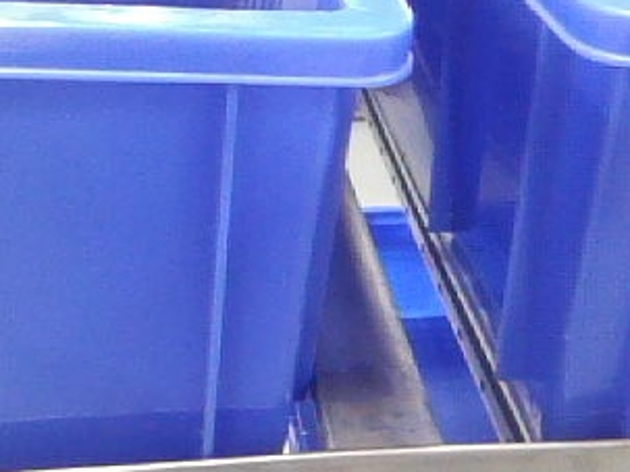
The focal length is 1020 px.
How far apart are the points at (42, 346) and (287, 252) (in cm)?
8.1
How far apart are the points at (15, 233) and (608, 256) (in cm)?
17.7
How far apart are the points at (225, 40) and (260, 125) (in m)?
0.035
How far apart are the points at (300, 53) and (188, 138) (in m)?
0.043
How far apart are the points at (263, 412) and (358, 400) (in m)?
0.038
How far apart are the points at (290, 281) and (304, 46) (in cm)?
8.2
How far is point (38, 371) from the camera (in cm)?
32.0
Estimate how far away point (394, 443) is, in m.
0.336
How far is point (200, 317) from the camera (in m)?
0.314
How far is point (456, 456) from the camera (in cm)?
33.4
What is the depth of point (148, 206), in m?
0.292
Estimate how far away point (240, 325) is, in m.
0.318
